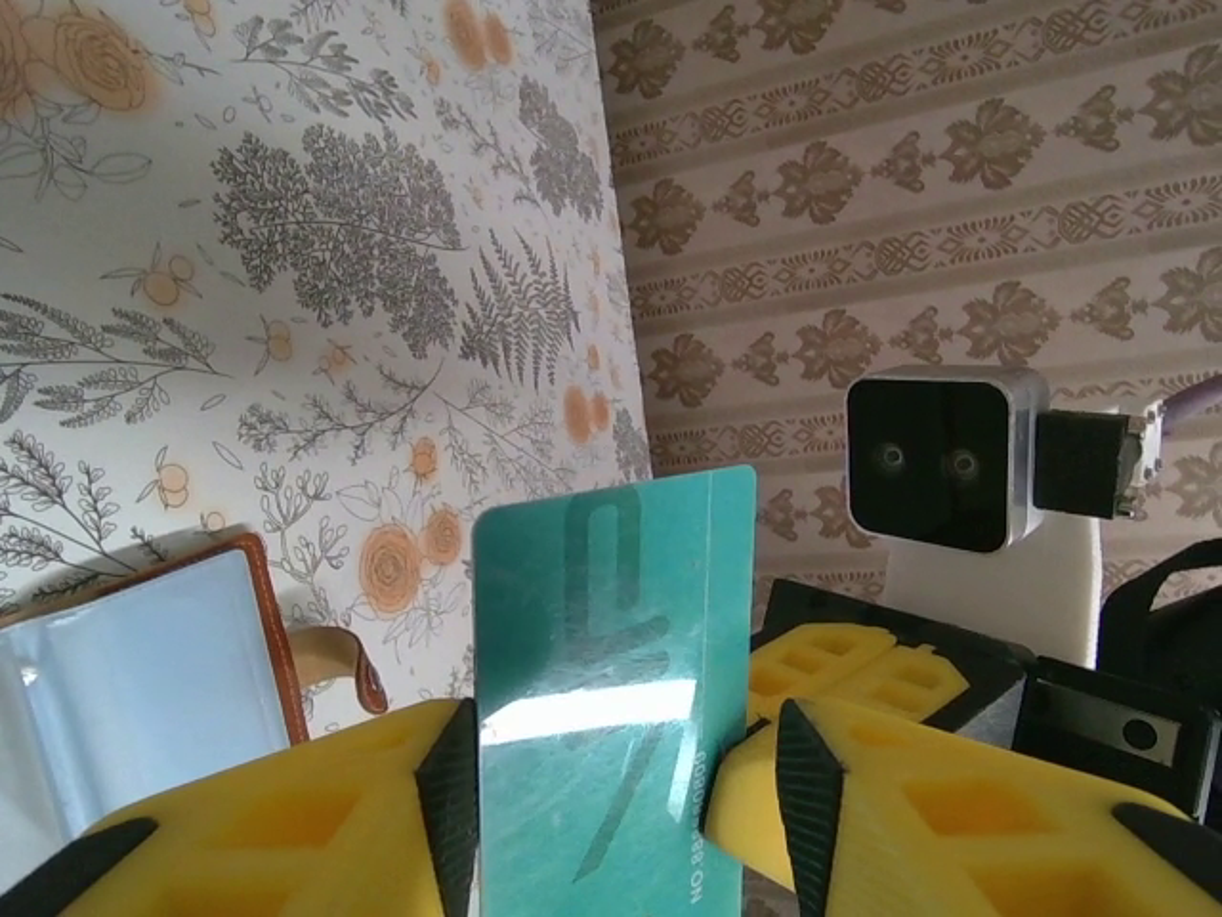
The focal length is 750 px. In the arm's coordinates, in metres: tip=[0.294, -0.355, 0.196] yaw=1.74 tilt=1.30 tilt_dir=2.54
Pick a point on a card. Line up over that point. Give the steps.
Card: at (602, 652)
Where the gripper would land: (562, 731)
Gap right in the picture ≈ 0.003 m
Gap up in the picture ≈ 0.011 m
Picture right, in the arm's axes = (cos(yaw), sin(yaw)) = (cos(1.74), sin(1.74)) = (-0.168, 0.986)
Picture up, in the arm's axes = (-sin(yaw), cos(yaw)) = (-0.986, -0.168)
Move = gap right * picture right + gap up * picture up = 0.003 * (-0.168, 0.986) + 0.011 * (-0.986, -0.168) = (-0.011, 0.001) m
Target = tip + move = (0.294, -0.355) + (-0.011, 0.001) = (0.283, -0.354) m
Length of the move = sqrt((-0.011)^2 + 0.001^2) = 0.011 m
Lined up before moving (within 0.02 m)? 0.011 < 0.02, so yes
